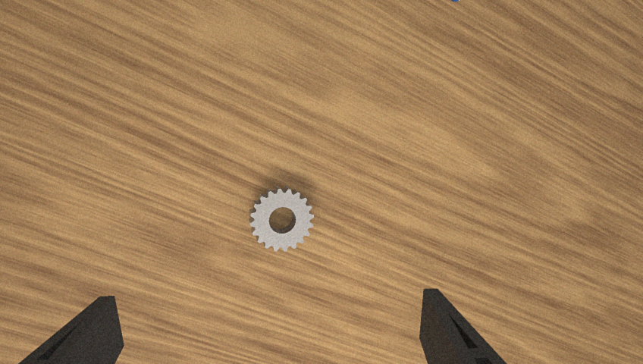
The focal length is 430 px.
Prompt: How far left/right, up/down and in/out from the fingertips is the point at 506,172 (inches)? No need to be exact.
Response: right by 4 inches, up by 0 inches, forward by 4 inches

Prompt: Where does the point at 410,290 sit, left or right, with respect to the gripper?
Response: right

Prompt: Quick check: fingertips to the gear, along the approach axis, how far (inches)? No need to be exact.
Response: ~3 inches

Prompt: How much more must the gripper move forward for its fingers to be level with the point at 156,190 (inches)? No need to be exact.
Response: ~3 inches

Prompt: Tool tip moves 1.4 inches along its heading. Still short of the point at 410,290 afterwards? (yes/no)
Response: yes

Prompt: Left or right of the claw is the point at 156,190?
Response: left

